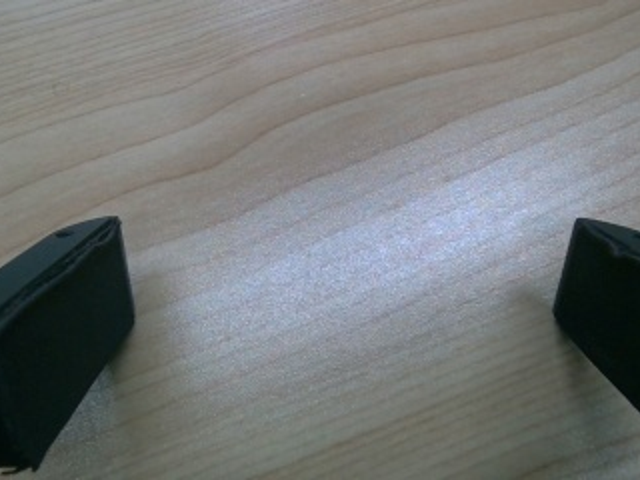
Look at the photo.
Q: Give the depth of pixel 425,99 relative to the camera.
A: 12.3cm
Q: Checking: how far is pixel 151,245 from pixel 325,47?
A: 7.7cm
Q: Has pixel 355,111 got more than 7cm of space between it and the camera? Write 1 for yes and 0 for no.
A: 1
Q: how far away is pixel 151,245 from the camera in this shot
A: 10.4cm
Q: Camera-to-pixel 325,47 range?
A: 13.0cm
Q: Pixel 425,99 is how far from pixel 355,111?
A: 2.1cm
